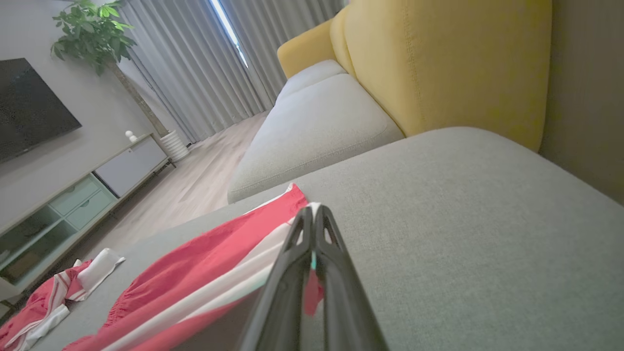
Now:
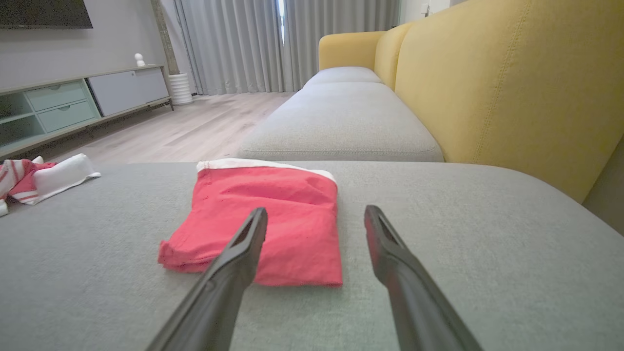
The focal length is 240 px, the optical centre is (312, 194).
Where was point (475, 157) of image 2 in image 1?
[422, 123]
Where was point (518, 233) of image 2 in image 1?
[430, 197]
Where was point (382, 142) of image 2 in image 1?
[340, 141]
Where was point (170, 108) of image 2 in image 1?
[173, 166]
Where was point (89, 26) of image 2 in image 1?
[79, 125]
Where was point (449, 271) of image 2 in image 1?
[369, 251]
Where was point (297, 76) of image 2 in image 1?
[271, 92]
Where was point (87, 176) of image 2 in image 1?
[116, 263]
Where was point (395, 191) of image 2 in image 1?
[337, 194]
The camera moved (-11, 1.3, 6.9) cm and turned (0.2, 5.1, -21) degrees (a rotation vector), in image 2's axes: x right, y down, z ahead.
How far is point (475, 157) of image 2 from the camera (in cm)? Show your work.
Match in image 1: (422, 123)
Lens distortion: small
Corrected for the turn = (422, 123) rotated by (-0.2, -5.1, 21) degrees = (414, 165)
Parallax in x = 414 - 475 = -61 px
Pixels from centre = 414 - 312 = 102 px
Depth = (focal length · move right - pixels from centre · move ahead) / parallax = (240 · (-11) - 102 · 6.9) / (-61) = (-2640 - 703.8) / (-61) = -3343.8 / (-61) = 54.8 cm
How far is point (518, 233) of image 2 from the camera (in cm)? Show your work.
Match in image 1: (430, 197)
Lens distortion: small
Corrected for the turn = (430, 197) rotated by (-0.2, -5.1, 21) degrees = (396, 234)
Parallax in x = 396 - 518 = -122 px
Pixels from centre = 396 - 312 = 84 px
Depth = (focal length · move right - pixels from centre · move ahead) / parallax = (240 · (-11) - 84 · 6.9) / (-122) = (-2640 - 579.6) / (-122) = -3219.6 / (-122) = 26.4 cm
